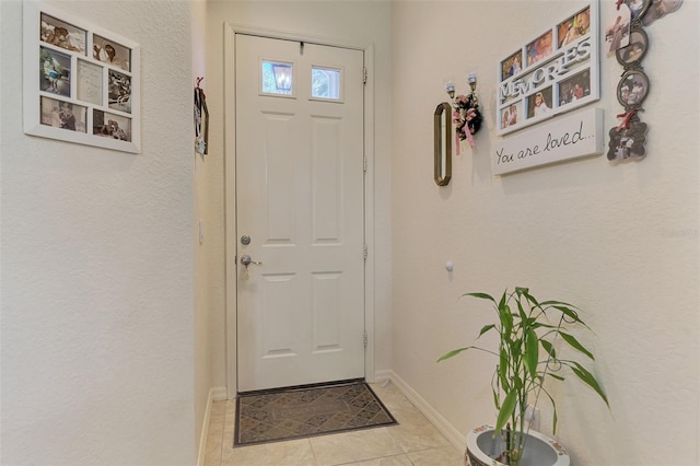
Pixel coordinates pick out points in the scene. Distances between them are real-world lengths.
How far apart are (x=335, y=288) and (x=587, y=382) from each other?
1.74 metres

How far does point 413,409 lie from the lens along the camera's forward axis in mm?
2303

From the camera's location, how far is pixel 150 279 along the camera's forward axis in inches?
53.1

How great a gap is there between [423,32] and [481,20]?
23.6 inches

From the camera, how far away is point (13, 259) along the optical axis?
3.45 ft

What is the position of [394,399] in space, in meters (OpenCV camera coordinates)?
(0.28, 1.07, 2.43)

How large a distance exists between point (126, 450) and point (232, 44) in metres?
2.24

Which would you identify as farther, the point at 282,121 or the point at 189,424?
the point at 282,121

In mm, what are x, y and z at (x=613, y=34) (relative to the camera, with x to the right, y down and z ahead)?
(771, -582, 1110)

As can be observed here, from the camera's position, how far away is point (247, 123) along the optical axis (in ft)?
8.05

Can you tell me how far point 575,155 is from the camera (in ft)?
4.00

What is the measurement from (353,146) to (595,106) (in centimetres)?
167

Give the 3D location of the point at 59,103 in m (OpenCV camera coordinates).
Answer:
(-0.85, -0.38, 1.11)

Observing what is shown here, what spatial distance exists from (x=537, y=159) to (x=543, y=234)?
10.9 inches

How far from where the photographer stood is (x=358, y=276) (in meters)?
2.70

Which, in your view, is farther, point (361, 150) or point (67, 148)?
point (361, 150)

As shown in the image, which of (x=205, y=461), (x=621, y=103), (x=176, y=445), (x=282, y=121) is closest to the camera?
(x=621, y=103)

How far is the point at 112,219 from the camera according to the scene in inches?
49.3

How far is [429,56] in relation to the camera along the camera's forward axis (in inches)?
86.4

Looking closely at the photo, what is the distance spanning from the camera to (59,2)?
1.13m

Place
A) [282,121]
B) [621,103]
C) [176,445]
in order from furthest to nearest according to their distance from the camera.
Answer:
[282,121], [176,445], [621,103]

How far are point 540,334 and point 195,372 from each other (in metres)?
1.35
